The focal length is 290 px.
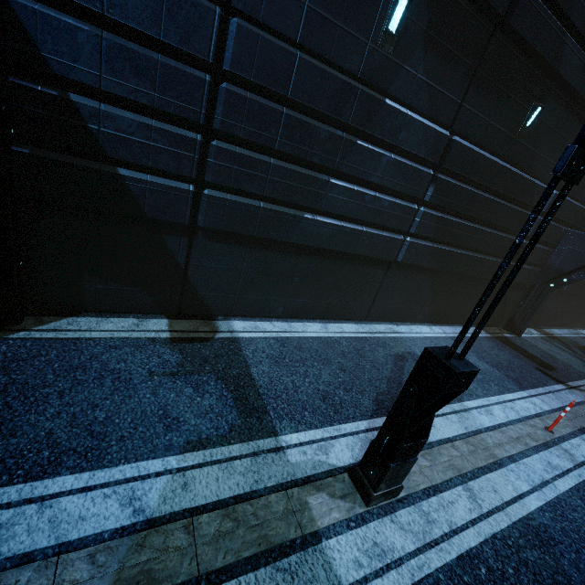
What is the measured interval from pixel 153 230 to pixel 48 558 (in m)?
5.01

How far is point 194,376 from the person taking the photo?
5.51 m

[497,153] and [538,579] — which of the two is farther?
[497,153]

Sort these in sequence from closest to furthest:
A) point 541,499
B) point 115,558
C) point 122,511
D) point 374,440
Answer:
point 115,558 → point 122,511 → point 374,440 → point 541,499

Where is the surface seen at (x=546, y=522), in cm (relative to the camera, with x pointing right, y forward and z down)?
(418, 482, 379)

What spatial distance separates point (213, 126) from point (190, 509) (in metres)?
6.05

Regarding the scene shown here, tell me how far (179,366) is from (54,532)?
281 centimetres

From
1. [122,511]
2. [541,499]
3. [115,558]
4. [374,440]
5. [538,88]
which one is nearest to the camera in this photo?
[115,558]

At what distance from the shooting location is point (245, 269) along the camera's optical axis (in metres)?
7.27

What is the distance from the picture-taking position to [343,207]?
7.31 metres

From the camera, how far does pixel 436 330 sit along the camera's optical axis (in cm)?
1127

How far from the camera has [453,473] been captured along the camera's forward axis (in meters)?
5.16

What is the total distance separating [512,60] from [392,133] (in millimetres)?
4028

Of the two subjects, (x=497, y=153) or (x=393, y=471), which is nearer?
(x=393, y=471)

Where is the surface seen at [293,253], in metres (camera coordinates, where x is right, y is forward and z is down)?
(0.04, 7.62, -1.01)

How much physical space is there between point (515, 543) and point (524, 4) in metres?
10.8

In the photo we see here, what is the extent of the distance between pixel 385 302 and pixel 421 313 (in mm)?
2155

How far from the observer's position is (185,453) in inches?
162

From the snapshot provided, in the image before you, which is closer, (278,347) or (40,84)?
(40,84)

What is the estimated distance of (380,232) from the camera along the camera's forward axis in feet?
27.0

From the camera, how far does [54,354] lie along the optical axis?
503 centimetres

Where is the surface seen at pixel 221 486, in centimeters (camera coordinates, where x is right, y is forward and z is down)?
(-94, 388, 258)

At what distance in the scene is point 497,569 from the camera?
155 inches
